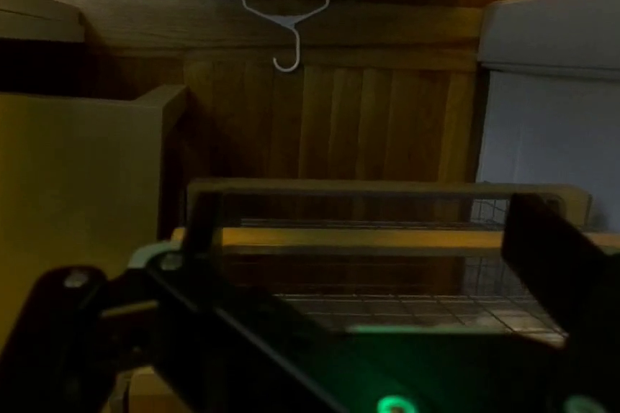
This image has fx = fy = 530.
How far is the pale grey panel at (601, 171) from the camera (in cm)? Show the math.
Real size ≈ 20.7 cm
Endpoints: (597, 224), (608, 82)
Size in pixels = √((608 − 597)² + (224 − 82)²) = 142 px
Depth = focal length × real size / size in pixels = 530 × 20.7 / 142 = 77.3 cm
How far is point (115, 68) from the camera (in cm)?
102.0
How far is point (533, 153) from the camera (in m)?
0.920
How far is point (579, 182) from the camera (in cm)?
80.8
